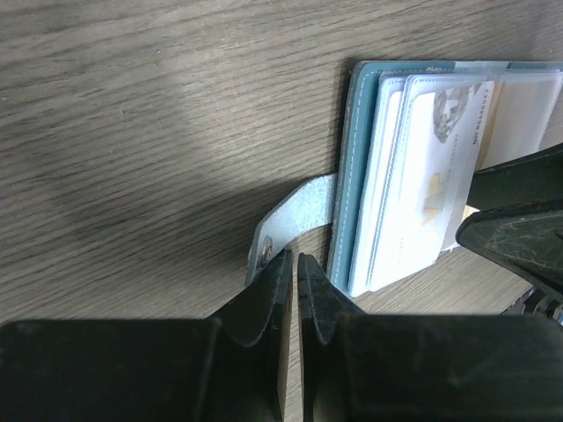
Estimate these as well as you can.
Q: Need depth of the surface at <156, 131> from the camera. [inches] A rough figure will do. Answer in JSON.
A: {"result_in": 4}
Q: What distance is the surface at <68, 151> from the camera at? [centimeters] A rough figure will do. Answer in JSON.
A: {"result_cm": 9}
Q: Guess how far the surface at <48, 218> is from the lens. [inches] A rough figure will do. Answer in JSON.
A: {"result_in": 4}
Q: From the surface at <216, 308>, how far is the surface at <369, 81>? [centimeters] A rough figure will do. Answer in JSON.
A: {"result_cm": 10}
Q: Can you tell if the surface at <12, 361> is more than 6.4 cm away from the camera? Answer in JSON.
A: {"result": false}
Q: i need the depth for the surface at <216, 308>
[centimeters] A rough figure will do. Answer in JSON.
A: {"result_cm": 14}
